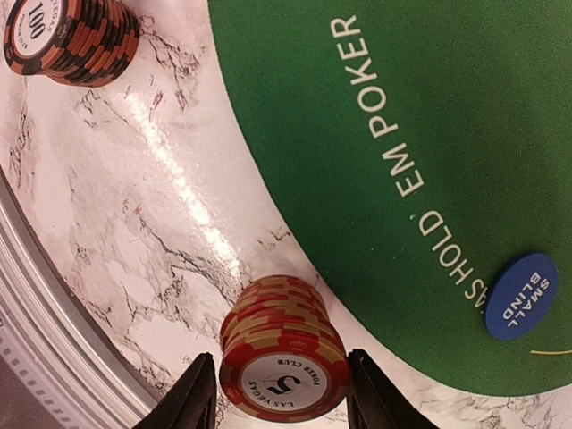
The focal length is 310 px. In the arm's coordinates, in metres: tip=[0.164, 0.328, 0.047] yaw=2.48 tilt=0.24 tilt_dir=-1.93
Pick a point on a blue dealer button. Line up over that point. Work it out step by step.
Blue dealer button: pixel (523, 295)
Going straight down, the gripper lands at: (281, 368)
Error right in the picture ~ 0.116 m
Error up in the picture ~ 0.006 m
Picture right, in the arm's axes = (cos(yaw), sin(yaw)) = (cos(2.48), sin(2.48)) = (-0.789, 0.614)
Picture up, in the arm's axes = (-sin(yaw), cos(yaw)) = (-0.614, -0.789)
Move = error right * picture right + error up * picture up = 0.116 * (-0.789, 0.614) + 0.006 * (-0.614, -0.789) = (-0.095, 0.066) m
Goal = tip + move = (0.164, 0.328) + (-0.095, 0.066) = (0.069, 0.394) m
Length of the move = sqrt((-0.095)**2 + 0.066**2) = 0.116 m
Lined up already (within 0.02 m)? 0.116 >= 0.02, so no
